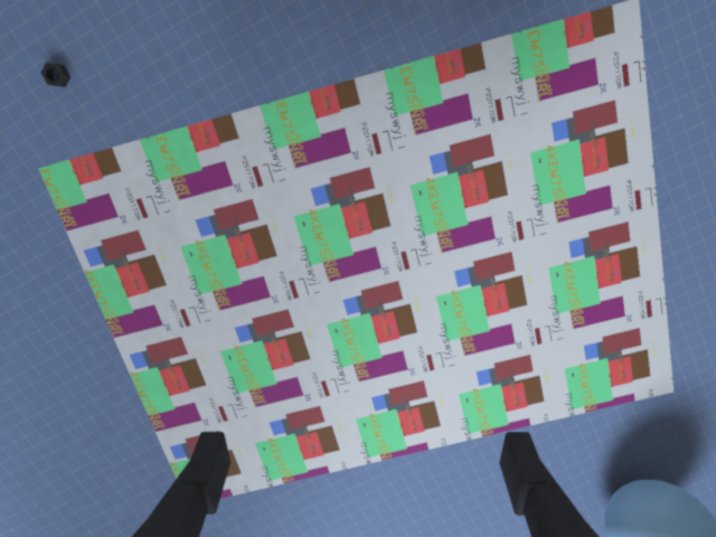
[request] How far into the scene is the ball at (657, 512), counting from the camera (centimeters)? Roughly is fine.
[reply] 24
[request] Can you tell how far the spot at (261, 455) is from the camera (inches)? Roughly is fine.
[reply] 11
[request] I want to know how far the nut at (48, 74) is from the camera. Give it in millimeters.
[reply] 208
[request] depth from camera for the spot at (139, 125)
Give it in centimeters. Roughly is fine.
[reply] 22
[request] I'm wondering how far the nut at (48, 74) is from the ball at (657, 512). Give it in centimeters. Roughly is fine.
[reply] 37
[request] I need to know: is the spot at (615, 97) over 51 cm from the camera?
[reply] no
